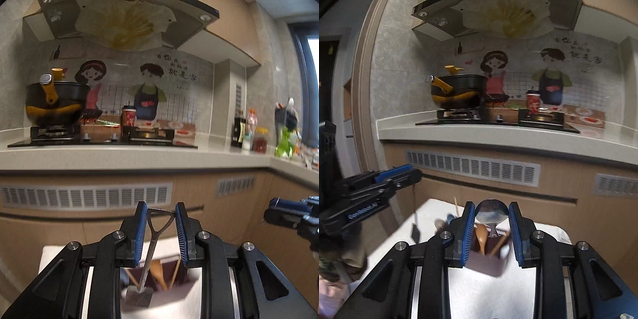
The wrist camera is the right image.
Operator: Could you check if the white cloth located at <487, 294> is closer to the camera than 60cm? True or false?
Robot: True
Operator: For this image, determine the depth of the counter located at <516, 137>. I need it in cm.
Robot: 41.9cm
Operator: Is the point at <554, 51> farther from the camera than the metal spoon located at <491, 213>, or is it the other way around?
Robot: The point at <554, 51>
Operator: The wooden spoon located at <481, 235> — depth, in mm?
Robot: 348mm
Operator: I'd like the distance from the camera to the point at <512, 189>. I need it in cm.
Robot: 50.3cm
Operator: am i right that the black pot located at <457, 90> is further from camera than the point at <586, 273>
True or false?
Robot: True
